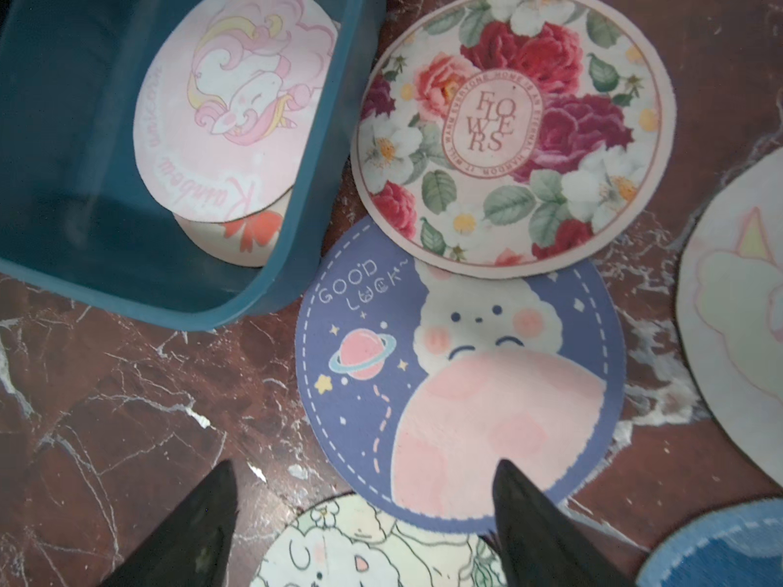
If the centre marker had to be moved to sit on the rose-printed coaster at pixel (510,133), should the marker go left or right?
1: left
2: right
2: right
Someone directly in front of the camera, looking back at it, wants to face the rose-printed coaster at pixel (510,133). Should they turn right or left?
1: right
2: left
2: left
